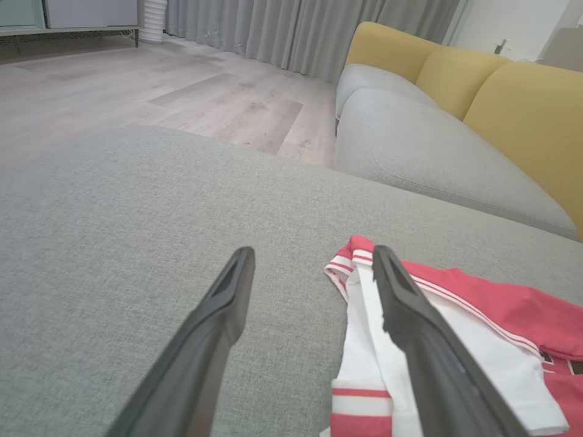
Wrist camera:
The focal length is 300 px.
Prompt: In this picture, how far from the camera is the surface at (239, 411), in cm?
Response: Close to 16.5 cm.

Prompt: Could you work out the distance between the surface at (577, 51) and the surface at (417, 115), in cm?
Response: About 92.4 cm apart.

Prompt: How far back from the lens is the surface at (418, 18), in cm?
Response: About 309.7 cm.

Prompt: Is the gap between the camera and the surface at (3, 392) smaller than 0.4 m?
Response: yes

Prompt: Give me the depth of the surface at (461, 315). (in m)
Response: The depth is 0.214 m.

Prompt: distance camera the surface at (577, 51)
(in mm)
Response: The surface at (577, 51) sits about 1223 mm away.

